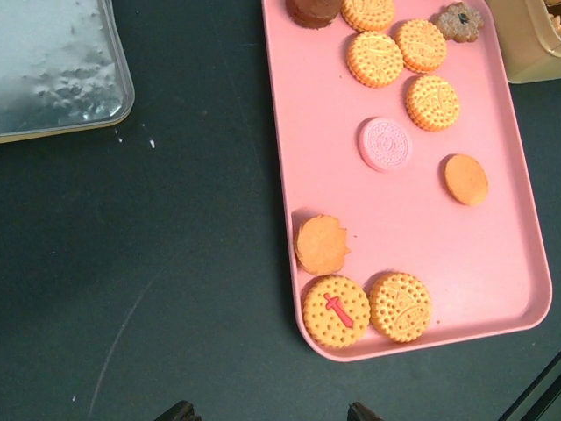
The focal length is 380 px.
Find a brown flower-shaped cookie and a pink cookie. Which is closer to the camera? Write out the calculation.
Brown flower-shaped cookie: pixel (460, 24), depth ≈ 33.6 cm
Pink cookie: pixel (385, 146), depth ≈ 29.6 cm
Compare the depths: 29.6 < 33.6
Closer: pink cookie
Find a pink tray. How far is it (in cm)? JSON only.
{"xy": [471, 249], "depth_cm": 30.5}
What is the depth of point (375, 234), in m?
0.285
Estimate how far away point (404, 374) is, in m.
0.273
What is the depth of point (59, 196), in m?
0.237
